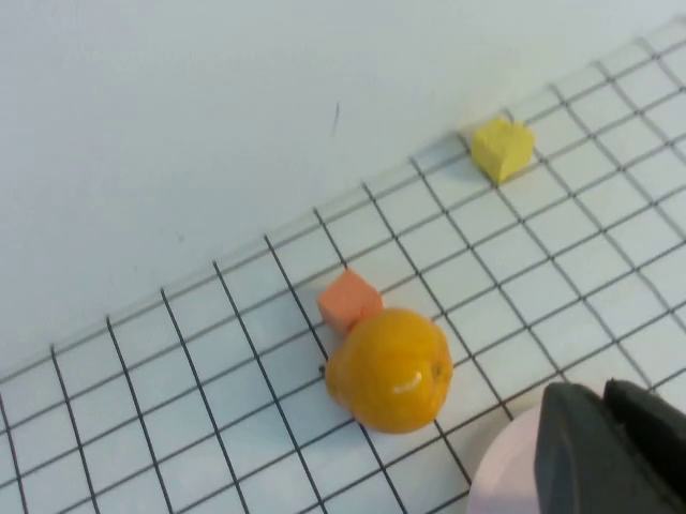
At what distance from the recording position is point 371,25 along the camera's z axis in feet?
1.409

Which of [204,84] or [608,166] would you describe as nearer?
[204,84]

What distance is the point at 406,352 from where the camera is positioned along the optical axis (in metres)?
0.406

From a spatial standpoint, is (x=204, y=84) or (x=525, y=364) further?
(x=525, y=364)

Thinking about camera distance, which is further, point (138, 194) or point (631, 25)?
point (631, 25)

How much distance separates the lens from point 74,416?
505 millimetres

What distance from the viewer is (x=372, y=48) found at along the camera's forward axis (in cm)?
44.7

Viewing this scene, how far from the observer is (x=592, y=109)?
592 millimetres

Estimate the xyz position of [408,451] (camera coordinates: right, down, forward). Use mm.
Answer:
(44, 130, 452)

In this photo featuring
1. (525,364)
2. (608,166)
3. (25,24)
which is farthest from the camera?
(608,166)

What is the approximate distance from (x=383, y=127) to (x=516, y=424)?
0.807 feet

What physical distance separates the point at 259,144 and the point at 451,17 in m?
0.163

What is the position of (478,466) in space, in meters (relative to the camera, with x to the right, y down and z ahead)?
(0.090, 0.137, 0.441)

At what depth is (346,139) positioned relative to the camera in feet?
1.674

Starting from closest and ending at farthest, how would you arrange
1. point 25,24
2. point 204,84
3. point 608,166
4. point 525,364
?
point 25,24, point 204,84, point 525,364, point 608,166

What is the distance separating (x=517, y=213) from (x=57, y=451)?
0.407 meters

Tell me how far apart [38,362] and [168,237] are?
154mm

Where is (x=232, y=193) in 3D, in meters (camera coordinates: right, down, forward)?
(-0.086, -0.053, 0.493)

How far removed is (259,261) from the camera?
547 millimetres

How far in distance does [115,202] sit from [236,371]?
0.507ft

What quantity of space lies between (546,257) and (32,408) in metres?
0.421

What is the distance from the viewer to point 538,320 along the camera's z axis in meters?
0.486

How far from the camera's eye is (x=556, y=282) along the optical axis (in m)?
0.504
